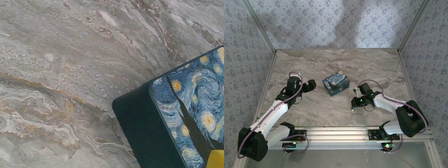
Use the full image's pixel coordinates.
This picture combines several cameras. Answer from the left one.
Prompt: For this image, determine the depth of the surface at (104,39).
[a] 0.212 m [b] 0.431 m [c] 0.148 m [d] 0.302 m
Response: d

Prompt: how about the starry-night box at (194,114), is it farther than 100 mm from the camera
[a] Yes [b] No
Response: a

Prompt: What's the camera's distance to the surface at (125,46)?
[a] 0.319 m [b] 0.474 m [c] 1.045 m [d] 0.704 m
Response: a

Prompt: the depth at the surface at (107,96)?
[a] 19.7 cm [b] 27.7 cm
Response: b

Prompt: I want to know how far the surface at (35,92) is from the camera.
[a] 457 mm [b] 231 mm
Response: b

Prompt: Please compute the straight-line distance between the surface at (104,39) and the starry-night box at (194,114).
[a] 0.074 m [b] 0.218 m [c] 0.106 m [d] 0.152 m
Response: d

